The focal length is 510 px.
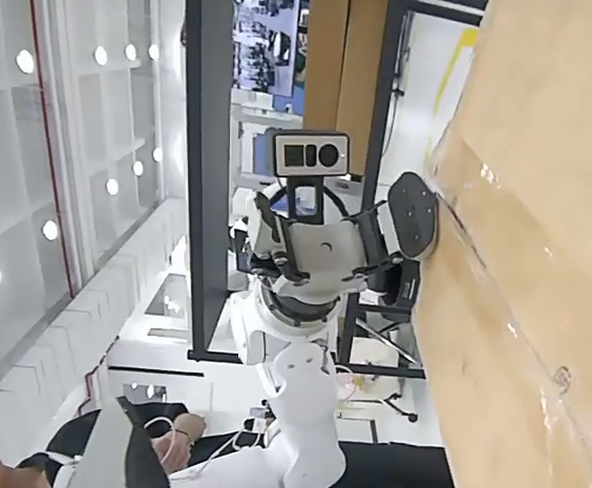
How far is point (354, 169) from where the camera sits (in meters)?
0.956

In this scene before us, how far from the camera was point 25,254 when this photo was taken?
4.947 m

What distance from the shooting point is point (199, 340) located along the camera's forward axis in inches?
41.67

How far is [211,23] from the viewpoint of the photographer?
96.4cm

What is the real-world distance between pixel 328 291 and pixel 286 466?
310mm

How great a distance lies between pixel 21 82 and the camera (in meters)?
4.950

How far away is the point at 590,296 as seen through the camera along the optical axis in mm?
150

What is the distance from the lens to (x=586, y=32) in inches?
7.22

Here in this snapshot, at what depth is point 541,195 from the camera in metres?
0.197

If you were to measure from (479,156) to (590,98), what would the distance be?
0.110 meters

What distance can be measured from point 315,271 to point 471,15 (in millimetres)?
1016

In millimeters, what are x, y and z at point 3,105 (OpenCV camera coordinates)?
(-2289, -1054, 4756)

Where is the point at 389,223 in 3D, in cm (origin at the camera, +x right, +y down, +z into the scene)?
(6.6, -1.4, 37.5)

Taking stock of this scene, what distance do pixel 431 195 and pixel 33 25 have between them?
5.388 m

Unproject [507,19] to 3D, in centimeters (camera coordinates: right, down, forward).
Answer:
(11.0, -11.9, 27.4)

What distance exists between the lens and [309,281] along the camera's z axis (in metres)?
0.396
